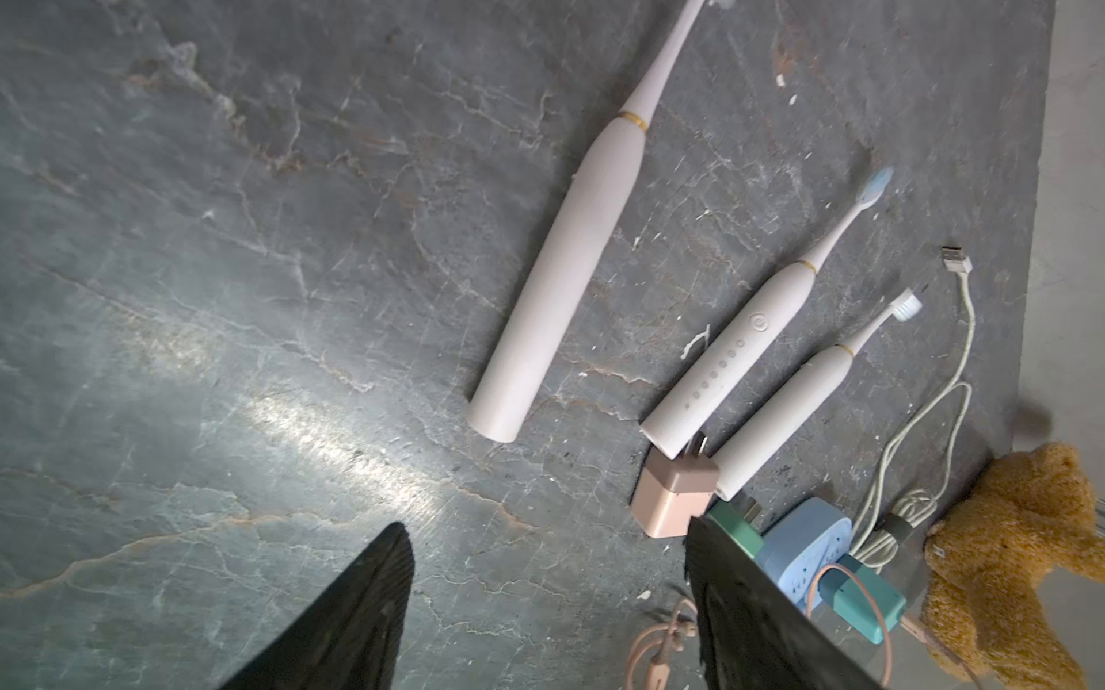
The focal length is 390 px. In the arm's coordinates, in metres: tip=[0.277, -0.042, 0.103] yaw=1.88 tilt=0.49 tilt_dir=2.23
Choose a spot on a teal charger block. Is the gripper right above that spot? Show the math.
Teal charger block: at (838, 590)
Where the gripper would land: (464, 398)
Error right in the image ~ 0.293 m
Error up in the image ~ -0.219 m
Image right, in the arm's axes = (cos(yaw), sin(yaw)) = (cos(1.88), sin(1.88)) = (-0.304, 0.953)
Image up, in the arm's axes = (-sin(yaw), cos(yaw)) = (-0.953, -0.304)
Move = error right * image right + error up * image up = 0.293 * (-0.304, 0.953) + (-0.219) * (-0.953, -0.304) = (0.120, 0.346) m
Target = tip + move = (0.277, -0.042) + (0.120, 0.346) = (0.397, 0.304) m
Length of the move = sqrt(0.120**2 + 0.346**2) = 0.366 m
Lined up (within 0.02 m)? 0.366 >= 0.02, so no
